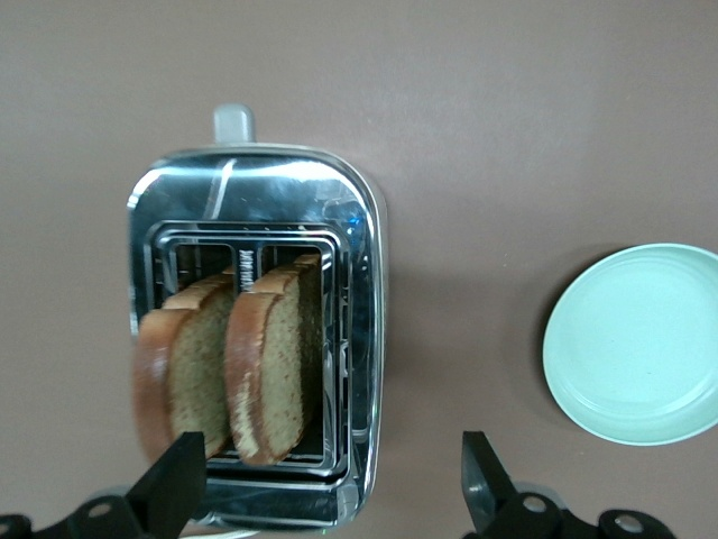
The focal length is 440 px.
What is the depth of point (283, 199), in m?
0.239
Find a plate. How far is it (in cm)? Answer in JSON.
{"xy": [632, 336], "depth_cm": 41.7}
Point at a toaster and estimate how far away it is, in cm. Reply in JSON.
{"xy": [238, 202], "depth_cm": 24.1}
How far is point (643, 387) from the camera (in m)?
0.426
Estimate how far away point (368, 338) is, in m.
0.256
